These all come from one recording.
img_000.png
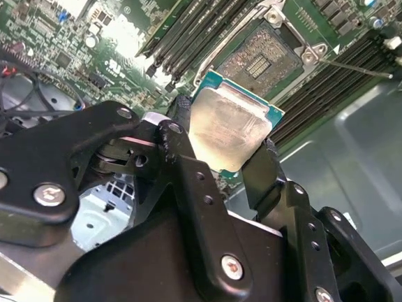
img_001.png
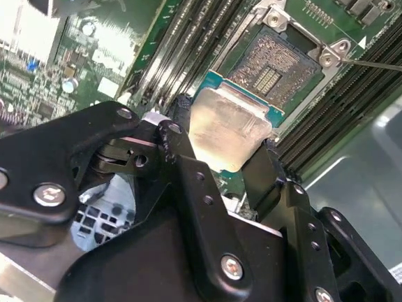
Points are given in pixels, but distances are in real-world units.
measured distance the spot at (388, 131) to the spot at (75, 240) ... 22.1 centimetres.
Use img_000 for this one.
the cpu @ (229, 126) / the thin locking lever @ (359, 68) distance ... 16.5 centimetres.
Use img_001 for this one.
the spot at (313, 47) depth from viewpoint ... 18.2 centimetres.
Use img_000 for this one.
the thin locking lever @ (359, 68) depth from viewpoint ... 23.6 centimetres.
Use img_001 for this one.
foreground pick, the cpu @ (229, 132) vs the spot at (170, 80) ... The cpu @ (229, 132).
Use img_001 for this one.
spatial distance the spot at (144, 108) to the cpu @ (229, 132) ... 8.2 centimetres.
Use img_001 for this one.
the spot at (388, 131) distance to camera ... 20.2 centimetres.
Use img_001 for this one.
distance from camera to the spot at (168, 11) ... 15.7 centimetres.
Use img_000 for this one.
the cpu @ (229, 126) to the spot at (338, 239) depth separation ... 3.9 centimetres.
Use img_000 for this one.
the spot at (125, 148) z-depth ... 10.2 centimetres.
